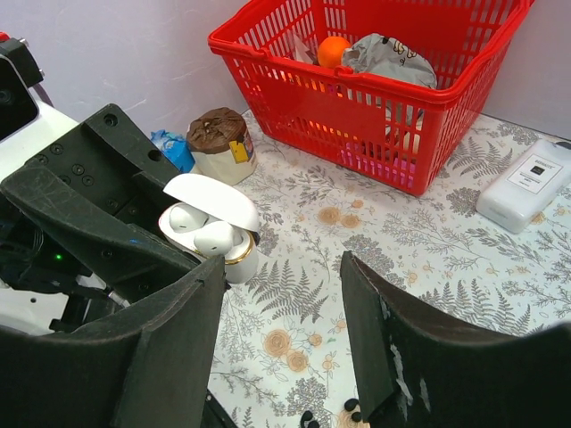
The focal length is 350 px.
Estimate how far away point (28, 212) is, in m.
0.176
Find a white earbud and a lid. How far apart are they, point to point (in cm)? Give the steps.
White earbud: pixel (187, 218), depth ≈ 16.5 cm
Lid: pixel (202, 192), depth ≈ 16.3 cm
Offset in the image plane ≈ 1.5 cm
Depth offset = 16.5 - 16.3 = 0.2 cm
Distance = √(offset in the image plane² + depth offset²) = √(1.5² + 0.2²) = 1.5 cm
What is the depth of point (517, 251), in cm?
51.7
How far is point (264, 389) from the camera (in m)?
0.485
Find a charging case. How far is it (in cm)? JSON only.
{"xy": [219, 201], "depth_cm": 15.9}
